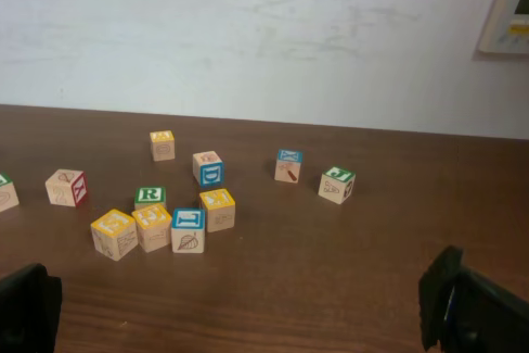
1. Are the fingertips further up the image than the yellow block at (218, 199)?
no
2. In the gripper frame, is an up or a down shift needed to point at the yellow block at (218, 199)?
down
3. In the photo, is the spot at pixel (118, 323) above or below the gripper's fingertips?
below
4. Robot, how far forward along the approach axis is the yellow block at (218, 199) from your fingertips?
approximately 246 mm
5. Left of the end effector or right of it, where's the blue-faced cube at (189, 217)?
left
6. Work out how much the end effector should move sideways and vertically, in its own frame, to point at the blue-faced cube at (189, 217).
left 35 mm and down 124 mm
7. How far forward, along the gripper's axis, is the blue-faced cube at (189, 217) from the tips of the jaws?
approximately 213 mm
